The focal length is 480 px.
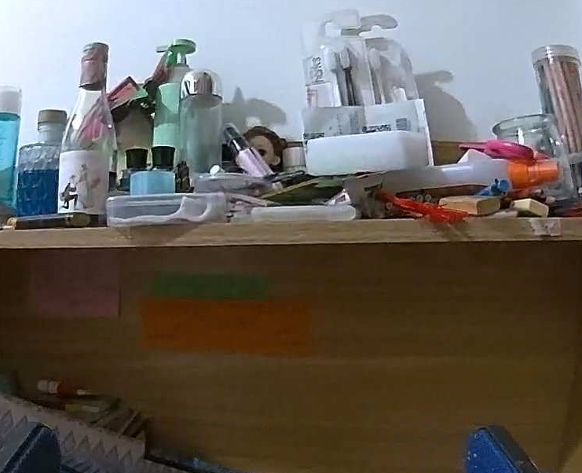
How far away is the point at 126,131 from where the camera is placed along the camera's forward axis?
20.35 inches

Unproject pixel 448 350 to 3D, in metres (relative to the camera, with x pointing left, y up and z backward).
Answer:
(-0.177, -0.123, -0.508)

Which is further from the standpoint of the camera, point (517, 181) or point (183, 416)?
point (183, 416)

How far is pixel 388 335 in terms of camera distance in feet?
1.706

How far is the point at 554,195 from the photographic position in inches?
12.79

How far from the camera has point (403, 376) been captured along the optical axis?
51.6 centimetres

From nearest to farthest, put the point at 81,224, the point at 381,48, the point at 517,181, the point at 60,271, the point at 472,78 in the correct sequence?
1. the point at 517,181
2. the point at 81,224
3. the point at 381,48
4. the point at 472,78
5. the point at 60,271

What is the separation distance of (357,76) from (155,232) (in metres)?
0.275

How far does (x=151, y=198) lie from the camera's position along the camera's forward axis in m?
0.327

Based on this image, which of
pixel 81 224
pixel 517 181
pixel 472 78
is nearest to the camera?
pixel 517 181

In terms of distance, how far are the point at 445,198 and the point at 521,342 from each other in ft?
0.820

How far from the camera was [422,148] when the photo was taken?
0.356 meters

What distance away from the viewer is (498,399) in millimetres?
497

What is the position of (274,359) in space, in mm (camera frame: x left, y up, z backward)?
(18, -139, -539)

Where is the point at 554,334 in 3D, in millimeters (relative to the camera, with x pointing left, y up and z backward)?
(-303, -102, -486)

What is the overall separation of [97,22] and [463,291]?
0.590 meters

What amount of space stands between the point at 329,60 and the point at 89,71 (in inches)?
9.34

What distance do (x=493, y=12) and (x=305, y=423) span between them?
54.9 centimetres

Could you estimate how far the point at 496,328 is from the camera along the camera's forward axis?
1.640ft

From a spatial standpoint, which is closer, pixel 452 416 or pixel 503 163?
pixel 503 163

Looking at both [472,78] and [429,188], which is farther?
[472,78]

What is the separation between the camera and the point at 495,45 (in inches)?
20.44

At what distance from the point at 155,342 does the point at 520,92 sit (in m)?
0.534
